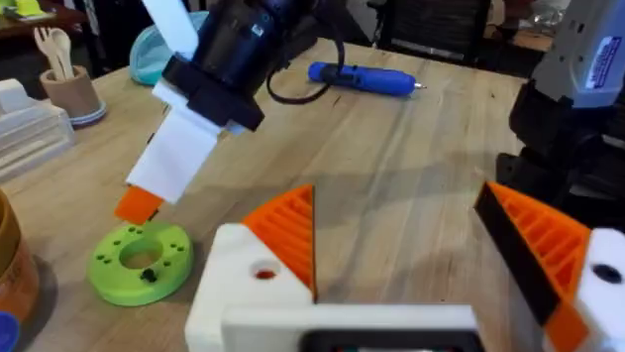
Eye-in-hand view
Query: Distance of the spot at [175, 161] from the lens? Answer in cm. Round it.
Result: 24 cm.
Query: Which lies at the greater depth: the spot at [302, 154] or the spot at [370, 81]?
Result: The spot at [370, 81].
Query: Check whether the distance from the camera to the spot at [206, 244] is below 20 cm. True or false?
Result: False.
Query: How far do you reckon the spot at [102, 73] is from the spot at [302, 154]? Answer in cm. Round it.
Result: 254 cm.
